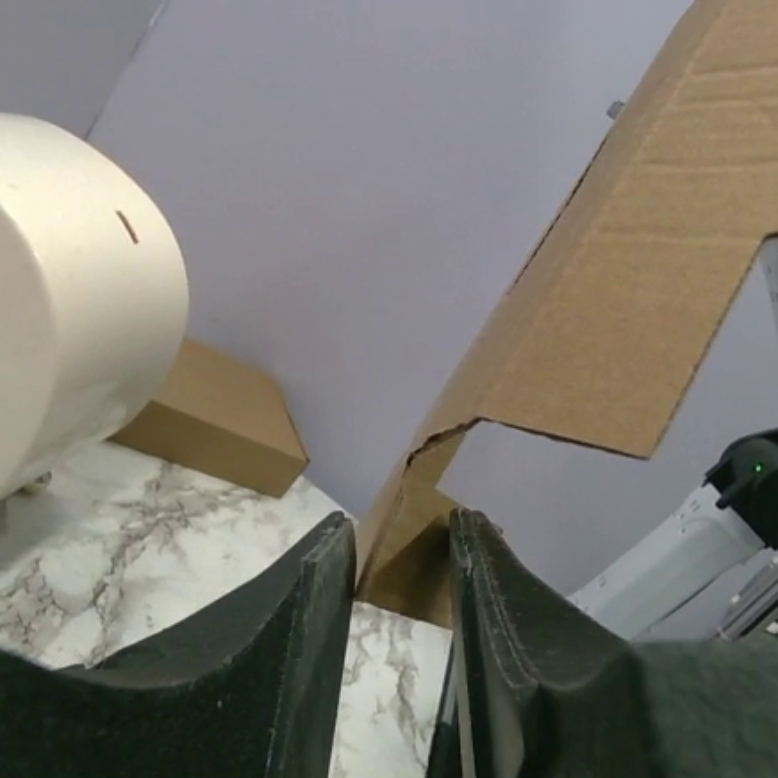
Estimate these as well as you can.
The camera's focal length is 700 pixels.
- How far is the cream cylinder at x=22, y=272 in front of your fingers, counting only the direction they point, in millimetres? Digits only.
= 210
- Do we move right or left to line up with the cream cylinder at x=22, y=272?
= left
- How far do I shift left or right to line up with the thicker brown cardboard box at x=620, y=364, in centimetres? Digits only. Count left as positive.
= -3.9
